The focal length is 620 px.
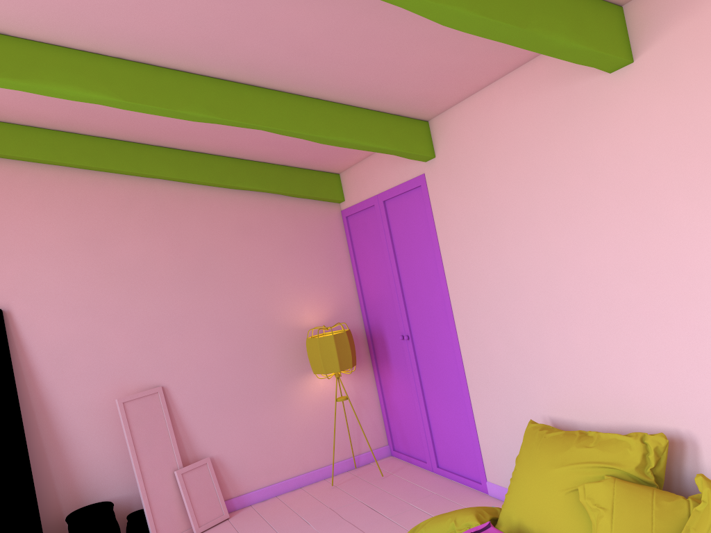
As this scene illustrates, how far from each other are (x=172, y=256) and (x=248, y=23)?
9.27 ft

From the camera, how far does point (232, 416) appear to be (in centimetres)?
572

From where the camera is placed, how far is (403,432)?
604 cm

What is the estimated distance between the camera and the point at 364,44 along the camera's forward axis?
11.4 feet

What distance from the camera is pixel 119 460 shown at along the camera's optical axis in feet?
17.4

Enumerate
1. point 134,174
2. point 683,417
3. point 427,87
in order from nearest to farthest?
1. point 683,417
2. point 427,87
3. point 134,174

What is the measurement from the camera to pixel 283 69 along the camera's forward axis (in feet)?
12.6

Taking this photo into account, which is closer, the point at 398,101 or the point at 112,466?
the point at 398,101

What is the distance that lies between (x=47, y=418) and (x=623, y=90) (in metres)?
4.87

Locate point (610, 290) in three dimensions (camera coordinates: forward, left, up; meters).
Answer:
(3.38, -1.40, -0.09)

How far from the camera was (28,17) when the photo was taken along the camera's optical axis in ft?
10.9

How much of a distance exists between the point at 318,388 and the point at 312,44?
11.7 ft

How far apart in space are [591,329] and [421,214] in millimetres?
1846

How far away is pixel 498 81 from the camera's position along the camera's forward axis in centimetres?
388

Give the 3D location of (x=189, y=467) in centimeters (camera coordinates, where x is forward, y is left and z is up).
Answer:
(539, 146, -170)

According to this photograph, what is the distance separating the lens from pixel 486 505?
464cm

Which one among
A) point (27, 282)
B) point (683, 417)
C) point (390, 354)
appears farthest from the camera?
point (390, 354)

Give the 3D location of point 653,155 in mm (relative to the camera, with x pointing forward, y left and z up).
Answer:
(2989, -1448, 576)

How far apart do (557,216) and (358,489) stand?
320 centimetres

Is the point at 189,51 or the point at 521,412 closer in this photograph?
the point at 189,51

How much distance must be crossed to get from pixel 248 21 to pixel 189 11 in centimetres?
30

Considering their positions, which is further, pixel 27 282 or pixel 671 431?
pixel 27 282

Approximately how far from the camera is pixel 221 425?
223 inches
